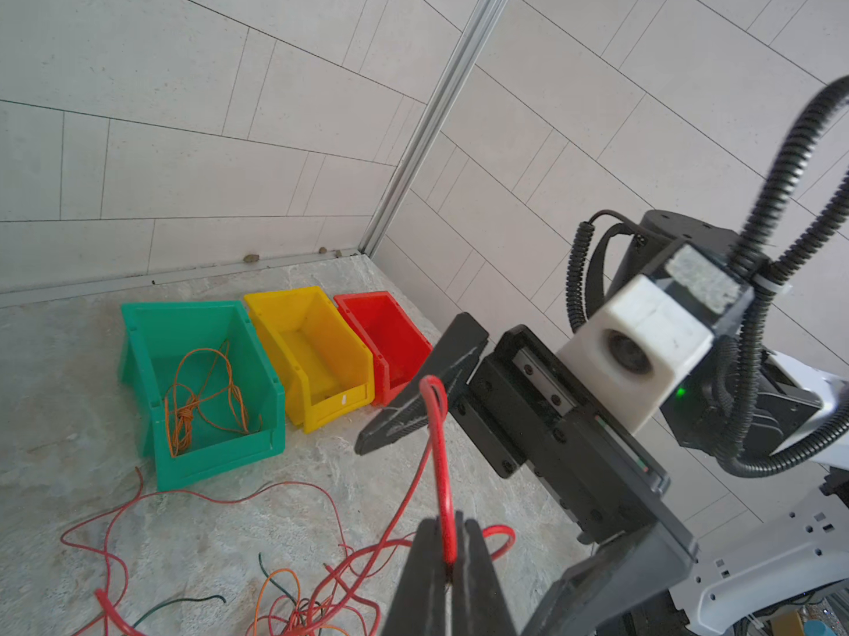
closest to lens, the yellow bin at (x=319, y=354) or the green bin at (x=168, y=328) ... green bin
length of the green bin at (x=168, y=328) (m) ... 0.181
